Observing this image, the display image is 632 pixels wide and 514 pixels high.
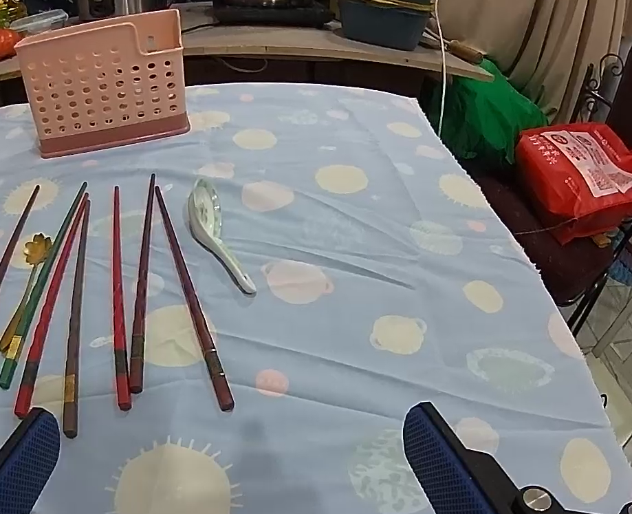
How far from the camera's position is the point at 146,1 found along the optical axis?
2.928ft

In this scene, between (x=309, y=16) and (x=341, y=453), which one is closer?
(x=341, y=453)

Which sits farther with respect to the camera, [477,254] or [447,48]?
[447,48]

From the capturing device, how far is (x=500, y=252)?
0.368m

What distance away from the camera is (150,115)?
0.449 m

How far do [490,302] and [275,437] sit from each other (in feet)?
0.659

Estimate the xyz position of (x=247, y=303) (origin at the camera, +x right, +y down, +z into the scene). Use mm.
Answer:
(-46, 32, 287)

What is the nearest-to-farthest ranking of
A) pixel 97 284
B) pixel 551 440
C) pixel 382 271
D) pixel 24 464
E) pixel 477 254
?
pixel 24 464, pixel 551 440, pixel 97 284, pixel 382 271, pixel 477 254

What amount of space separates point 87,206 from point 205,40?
564 millimetres

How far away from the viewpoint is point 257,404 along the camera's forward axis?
0.754ft

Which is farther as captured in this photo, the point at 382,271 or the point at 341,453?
the point at 382,271

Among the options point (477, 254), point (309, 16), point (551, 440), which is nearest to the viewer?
point (551, 440)

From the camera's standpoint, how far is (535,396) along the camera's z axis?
10.08 inches

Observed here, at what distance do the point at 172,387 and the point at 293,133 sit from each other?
0.350 m

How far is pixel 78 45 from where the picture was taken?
1.178 feet

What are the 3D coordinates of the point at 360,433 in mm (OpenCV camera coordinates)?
(28, 98, 224)

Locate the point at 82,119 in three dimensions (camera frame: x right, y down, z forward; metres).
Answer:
(-0.258, -0.164, 0.416)

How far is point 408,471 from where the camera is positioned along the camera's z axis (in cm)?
21.0

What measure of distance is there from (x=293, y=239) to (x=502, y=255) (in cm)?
19.1

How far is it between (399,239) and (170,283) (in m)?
0.190

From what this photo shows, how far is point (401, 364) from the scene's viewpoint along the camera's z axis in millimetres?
264

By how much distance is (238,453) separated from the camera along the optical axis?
206 millimetres

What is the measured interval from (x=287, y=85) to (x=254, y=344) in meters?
0.496
